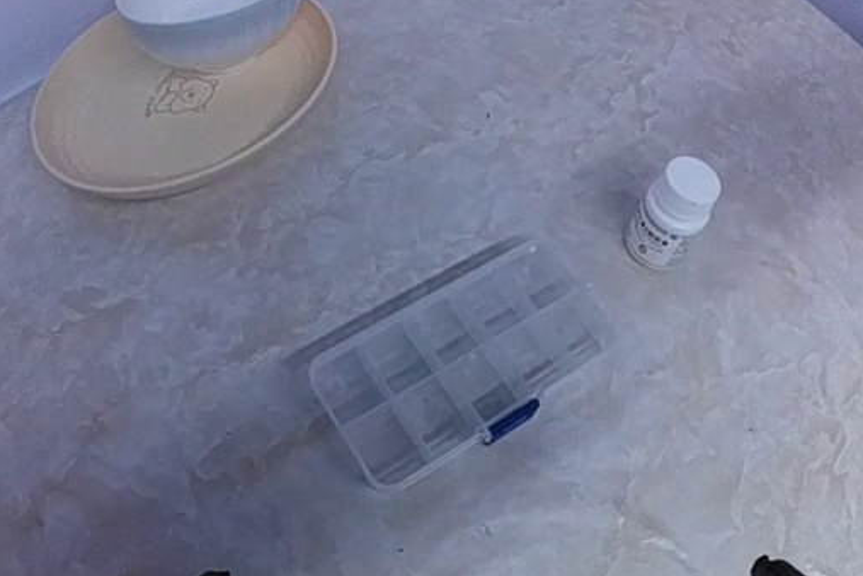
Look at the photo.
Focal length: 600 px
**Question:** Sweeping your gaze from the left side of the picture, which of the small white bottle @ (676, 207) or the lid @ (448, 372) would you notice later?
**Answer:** the small white bottle

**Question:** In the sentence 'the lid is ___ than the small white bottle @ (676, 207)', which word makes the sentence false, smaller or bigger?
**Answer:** smaller

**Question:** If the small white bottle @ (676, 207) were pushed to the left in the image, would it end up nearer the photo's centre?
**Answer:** yes

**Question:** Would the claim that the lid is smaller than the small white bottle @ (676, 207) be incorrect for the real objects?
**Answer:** yes

